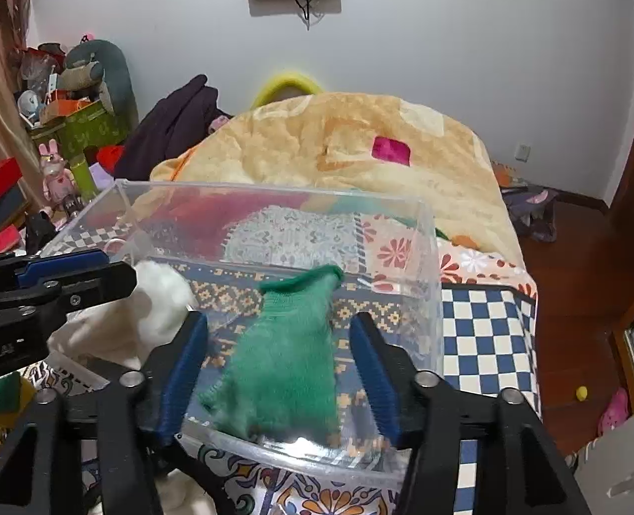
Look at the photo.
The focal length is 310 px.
Now determine: the spot at (340, 77) or the green knitted glove at (286, 363), which is farther from the camera?
=> The spot at (340, 77)
Is the distance from the camera to the spot at (69, 308) smaller than the distance from the camera to the spot at (347, 388)?
=> Yes
How far into the scene is the spot at (69, 31), counting from the camera? No need to be exact.
=> 1.01 m
Could you tell me how far apart the green knitted glove at (286, 363) and the spot at (311, 284) really are? No need to be exact.
=> 0.06 m
So how much further back is the spot at (248, 26) than the spot at (311, 284), then? No need to be exact.
=> 0.92 m
Please tell me the depth of the spot at (116, 316) as seen from the camera. No need to be exact.
=> 0.16 m
How far is the spot at (69, 308) from the spot at (248, 26)? No need to be exact.
=> 1.51 m
